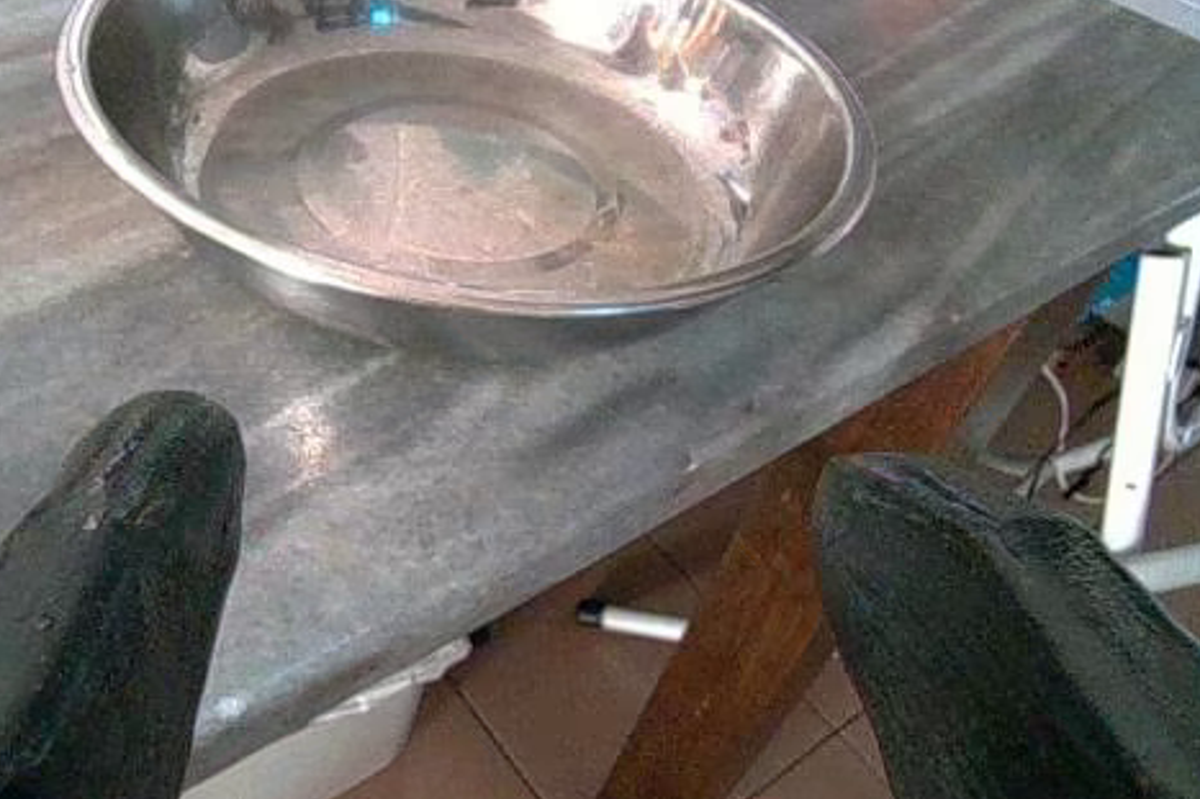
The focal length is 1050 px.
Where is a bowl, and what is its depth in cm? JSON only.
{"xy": [468, 124], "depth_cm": 25.3}
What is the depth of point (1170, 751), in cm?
6.1
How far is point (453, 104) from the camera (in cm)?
25.7
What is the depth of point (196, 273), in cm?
20.5
